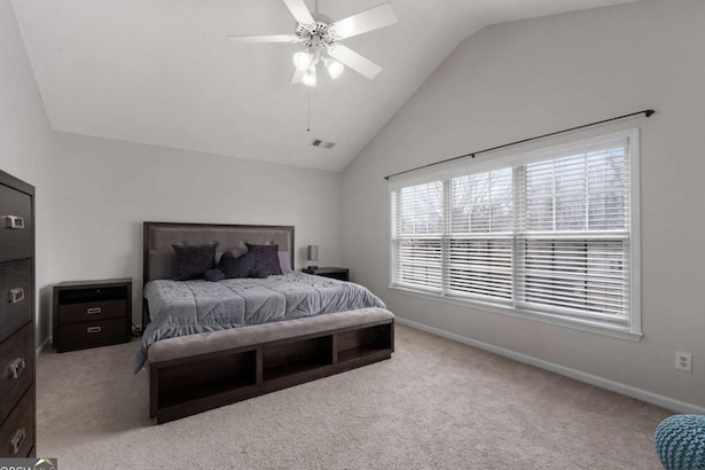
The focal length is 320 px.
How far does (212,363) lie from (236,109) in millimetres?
2942

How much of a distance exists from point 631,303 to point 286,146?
4.30 m

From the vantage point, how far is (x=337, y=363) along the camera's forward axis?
2811mm

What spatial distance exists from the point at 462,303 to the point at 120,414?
10.6ft

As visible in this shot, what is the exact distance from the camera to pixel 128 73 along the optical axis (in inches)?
124

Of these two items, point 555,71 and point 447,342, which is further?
point 447,342

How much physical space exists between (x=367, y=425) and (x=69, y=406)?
2091mm

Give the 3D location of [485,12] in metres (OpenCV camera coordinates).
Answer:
(1.28, -2.15, 3.08)

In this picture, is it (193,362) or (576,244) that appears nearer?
(193,362)

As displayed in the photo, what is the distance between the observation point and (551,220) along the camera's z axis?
9.46 ft

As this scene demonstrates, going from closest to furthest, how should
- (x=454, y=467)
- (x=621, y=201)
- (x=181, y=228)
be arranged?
(x=454, y=467) → (x=621, y=201) → (x=181, y=228)

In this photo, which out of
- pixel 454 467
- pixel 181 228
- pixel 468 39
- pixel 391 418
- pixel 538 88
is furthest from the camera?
pixel 181 228

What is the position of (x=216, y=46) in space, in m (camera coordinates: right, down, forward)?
(-1.32, -1.82, 3.07)

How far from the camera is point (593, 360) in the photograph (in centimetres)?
260

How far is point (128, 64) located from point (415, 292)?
4022mm

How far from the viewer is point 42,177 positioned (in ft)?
10.5

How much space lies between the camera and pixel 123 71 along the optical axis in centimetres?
312

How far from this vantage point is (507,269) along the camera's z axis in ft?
10.6

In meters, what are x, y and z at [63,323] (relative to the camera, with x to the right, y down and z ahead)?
(-3.00, 0.93, 3.26)

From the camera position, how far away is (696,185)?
214cm

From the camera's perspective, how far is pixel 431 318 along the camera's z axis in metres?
3.97

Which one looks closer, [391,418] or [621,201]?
[391,418]

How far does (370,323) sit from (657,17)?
325 centimetres
